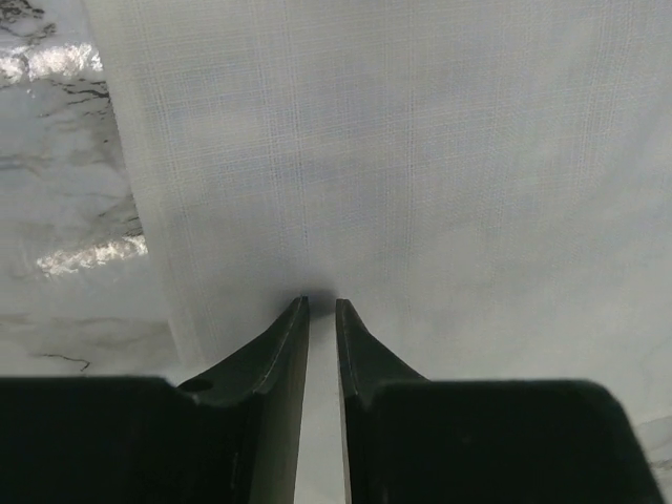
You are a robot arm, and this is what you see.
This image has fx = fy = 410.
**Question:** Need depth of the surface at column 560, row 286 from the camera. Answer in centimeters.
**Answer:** ~18.0 centimeters.

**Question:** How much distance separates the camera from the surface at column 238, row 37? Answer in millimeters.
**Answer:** ~113 millimeters.

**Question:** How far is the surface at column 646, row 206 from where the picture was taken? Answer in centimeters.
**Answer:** ~17.3 centimeters.

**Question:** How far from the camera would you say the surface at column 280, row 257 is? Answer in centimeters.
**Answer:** ~14.3 centimeters.

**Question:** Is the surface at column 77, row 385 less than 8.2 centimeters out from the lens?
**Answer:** Yes.

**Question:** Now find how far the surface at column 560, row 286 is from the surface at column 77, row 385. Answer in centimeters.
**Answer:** ~18.9 centimeters.

